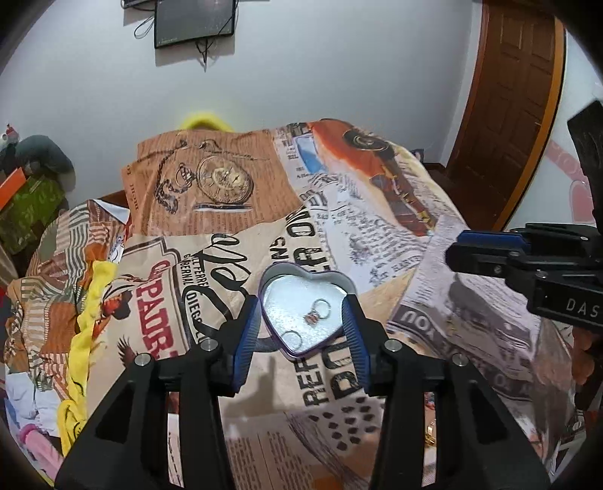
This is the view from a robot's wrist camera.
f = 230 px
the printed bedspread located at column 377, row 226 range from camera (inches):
13
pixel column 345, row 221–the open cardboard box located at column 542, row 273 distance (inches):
Not found
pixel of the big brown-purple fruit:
Not in view
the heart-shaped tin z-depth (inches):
10
